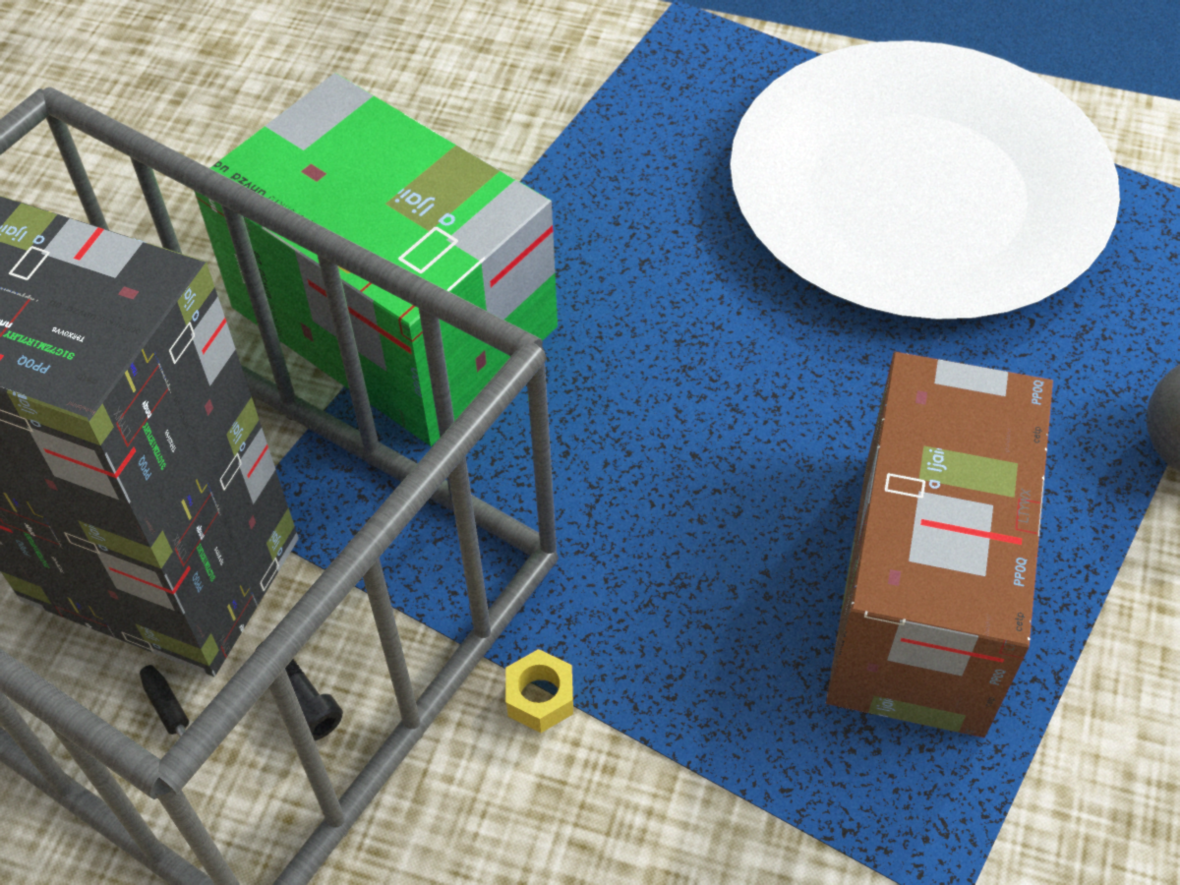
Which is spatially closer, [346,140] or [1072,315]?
[346,140]

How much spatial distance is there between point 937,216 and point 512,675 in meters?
0.319

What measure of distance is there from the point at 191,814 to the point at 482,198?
0.294 metres

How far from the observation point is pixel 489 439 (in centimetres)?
67.0

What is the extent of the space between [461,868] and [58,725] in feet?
0.588

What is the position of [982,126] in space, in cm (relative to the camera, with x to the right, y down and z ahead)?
(20.0, -16.1, 76.9)

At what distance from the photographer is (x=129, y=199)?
75.8 centimetres

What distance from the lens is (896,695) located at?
0.574 m

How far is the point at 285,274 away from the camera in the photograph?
2.116 ft

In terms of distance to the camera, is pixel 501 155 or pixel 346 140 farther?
pixel 501 155

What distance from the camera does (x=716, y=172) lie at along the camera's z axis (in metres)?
0.761

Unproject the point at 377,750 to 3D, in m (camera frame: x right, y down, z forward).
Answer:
(-0.081, 0.118, 0.577)

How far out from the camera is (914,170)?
754mm

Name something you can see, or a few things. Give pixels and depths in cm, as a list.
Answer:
- box [944,546]: 54.5 cm
- plate [924,179]: 75.0 cm

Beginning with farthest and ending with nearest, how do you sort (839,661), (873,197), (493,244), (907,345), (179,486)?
(873,197)
(907,345)
(493,244)
(839,661)
(179,486)

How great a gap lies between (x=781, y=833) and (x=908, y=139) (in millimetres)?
372

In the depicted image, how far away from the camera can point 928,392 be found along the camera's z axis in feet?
1.916

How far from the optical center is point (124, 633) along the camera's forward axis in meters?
0.606
